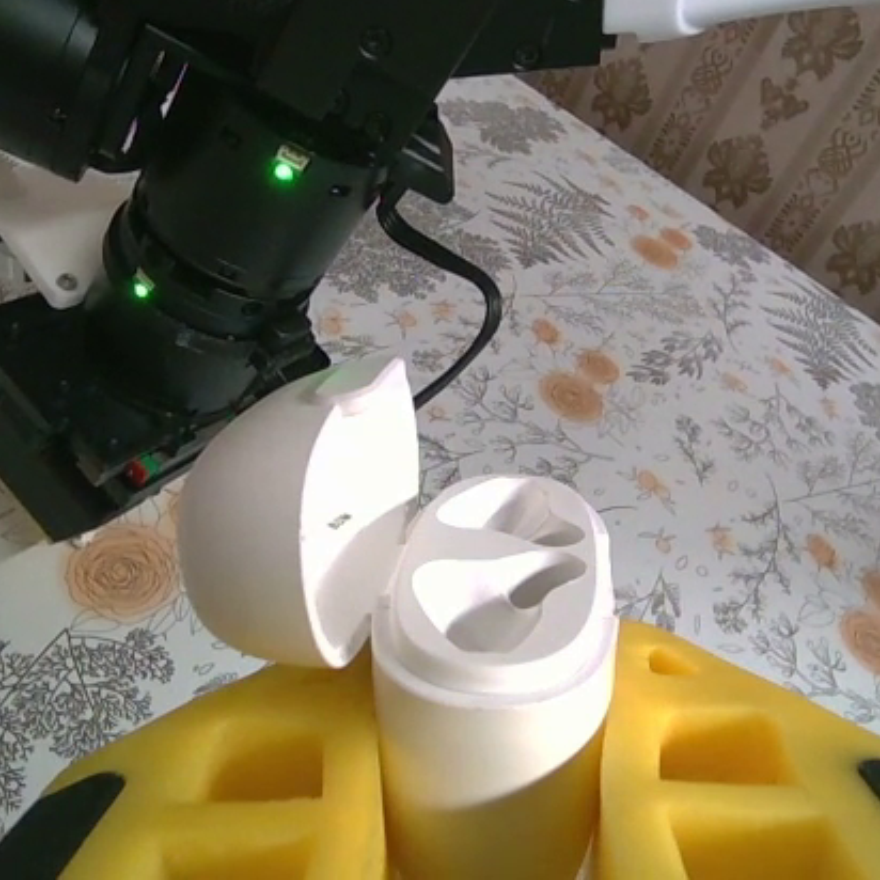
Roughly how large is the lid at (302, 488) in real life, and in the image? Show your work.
Real size ~ 2.7 cm
Opposite edges: (244, 652), (347, 364)
Apparent size = sqrt((347 - 244)**2 + (652 - 364)**2) = 306 px
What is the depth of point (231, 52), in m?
0.187
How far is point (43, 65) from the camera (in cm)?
17.8
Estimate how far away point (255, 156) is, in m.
0.193
